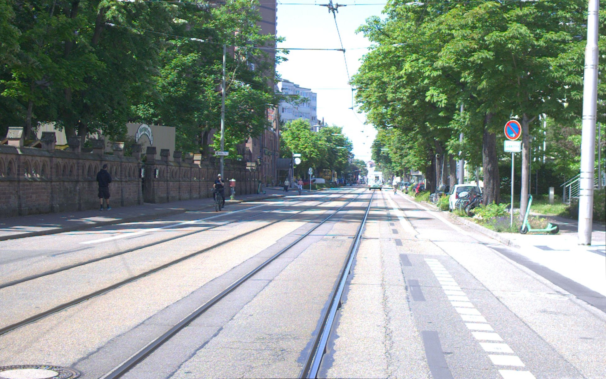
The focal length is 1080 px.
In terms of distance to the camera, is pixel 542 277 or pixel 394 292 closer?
pixel 394 292

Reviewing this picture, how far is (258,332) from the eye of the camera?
402 inches

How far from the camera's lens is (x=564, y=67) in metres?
31.9

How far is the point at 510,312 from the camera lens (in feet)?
40.6

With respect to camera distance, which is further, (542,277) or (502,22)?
(502,22)

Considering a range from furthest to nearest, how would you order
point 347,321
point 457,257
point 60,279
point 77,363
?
point 457,257 → point 60,279 → point 347,321 → point 77,363

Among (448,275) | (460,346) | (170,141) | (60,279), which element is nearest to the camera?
(460,346)

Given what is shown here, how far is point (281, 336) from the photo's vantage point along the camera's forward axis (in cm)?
1007

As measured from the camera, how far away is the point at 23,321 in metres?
10.8

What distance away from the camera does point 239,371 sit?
325 inches

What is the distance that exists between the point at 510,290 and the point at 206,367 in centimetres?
757

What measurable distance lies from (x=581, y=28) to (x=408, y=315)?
2459cm

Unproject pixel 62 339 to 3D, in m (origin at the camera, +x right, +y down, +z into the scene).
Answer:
(-2.11, 1.35, 9.58)

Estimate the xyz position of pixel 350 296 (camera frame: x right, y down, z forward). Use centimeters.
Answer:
(62, 138, 1358)

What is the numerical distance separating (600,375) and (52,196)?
30990 mm

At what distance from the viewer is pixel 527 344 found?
10094 mm

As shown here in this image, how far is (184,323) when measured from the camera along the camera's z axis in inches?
428

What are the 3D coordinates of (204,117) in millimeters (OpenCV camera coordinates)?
(-6536, -4551, 73143)

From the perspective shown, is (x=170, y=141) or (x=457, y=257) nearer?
(x=457, y=257)

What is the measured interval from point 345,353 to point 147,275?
7168mm

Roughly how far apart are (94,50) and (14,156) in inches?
469

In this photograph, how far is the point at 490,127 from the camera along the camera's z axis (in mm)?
42751

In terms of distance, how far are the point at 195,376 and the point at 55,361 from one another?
118cm
